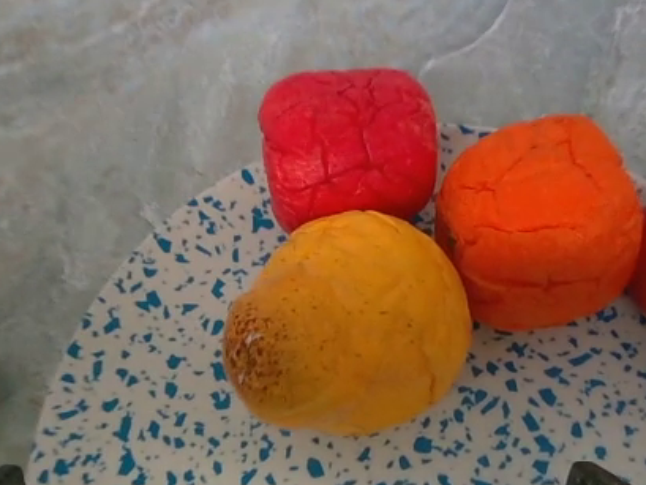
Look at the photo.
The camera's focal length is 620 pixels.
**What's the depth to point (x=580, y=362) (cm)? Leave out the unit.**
20.0

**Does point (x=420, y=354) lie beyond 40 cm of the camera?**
no

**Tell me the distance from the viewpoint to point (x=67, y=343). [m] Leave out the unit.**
0.242

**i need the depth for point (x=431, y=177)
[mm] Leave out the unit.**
201

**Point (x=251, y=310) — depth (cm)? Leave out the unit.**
14.2

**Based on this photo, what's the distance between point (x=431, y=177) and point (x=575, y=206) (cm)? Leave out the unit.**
4.8

